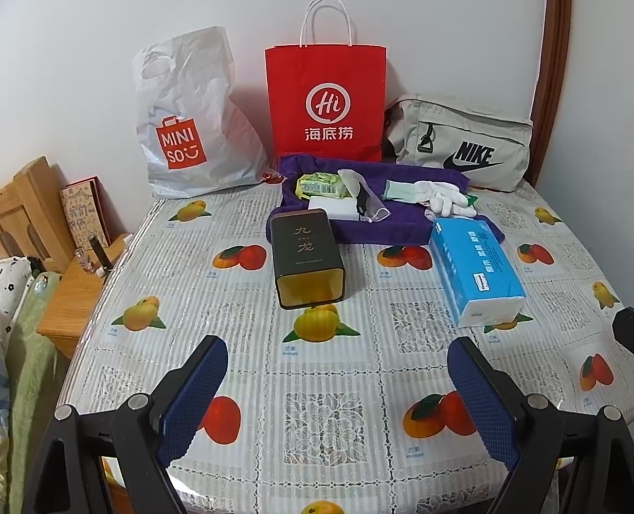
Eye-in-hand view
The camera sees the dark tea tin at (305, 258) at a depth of 34.5 cm.
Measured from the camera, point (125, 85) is 53.4 cm away.
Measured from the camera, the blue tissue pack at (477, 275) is 31.9 cm away.
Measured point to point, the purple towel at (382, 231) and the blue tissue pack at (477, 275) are 16.3 cm apart.
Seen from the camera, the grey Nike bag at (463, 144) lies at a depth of 53.5 cm.
